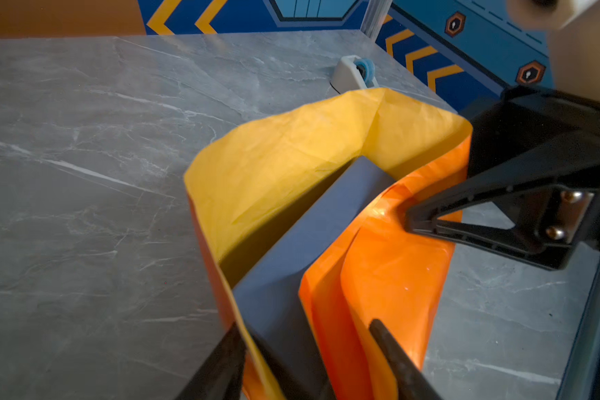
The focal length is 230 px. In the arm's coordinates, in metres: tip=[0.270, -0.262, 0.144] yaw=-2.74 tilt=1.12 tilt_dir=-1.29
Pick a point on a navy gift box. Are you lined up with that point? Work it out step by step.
Navy gift box: pixel (306, 242)
Where the gripper would land, going straight down: (271, 359)
Error right in the image ≈ -0.001 m
Error up in the image ≈ 0.038 m
Image right, in the arm's axes = (cos(yaw), sin(yaw)) = (cos(-2.74), sin(-2.74)) = (-0.920, -0.391)
Image up, in the arm's axes = (-sin(yaw), cos(yaw)) = (0.391, -0.920)
Move = error right * image right + error up * image up = -0.001 * (-0.920, -0.391) + 0.038 * (0.391, -0.920) = (0.016, -0.035) m
Target = tip + move = (0.270, -0.262) + (0.016, -0.035) = (0.286, -0.297) m
Distance to move = sqrt(0.016^2 + (-0.035)^2) = 0.038 m
Lined up (within 0.02 m)? 0.038 >= 0.02, so no
